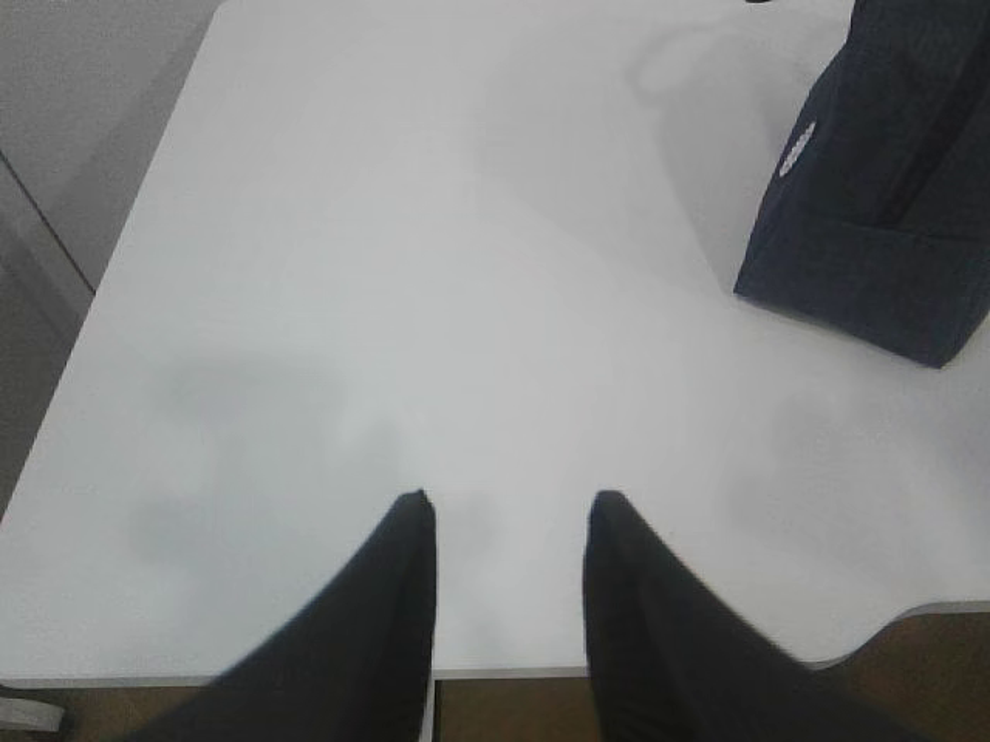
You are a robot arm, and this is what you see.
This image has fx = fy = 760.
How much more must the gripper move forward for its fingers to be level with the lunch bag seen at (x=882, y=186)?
Counting only the direction the gripper points, the lunch bag seen at (x=882, y=186) is ahead of the jaw tips by 17.9 centimetres.
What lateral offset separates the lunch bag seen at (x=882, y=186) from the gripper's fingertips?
Measured sideways from the fingers, the position of the lunch bag seen at (x=882, y=186) is 13.5 centimetres right.
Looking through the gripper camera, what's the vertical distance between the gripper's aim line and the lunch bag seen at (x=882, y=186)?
In the eye-in-hand camera, the up/down gap between the gripper's aim and the lunch bag seen at (x=882, y=186) is 3.1 centimetres up.
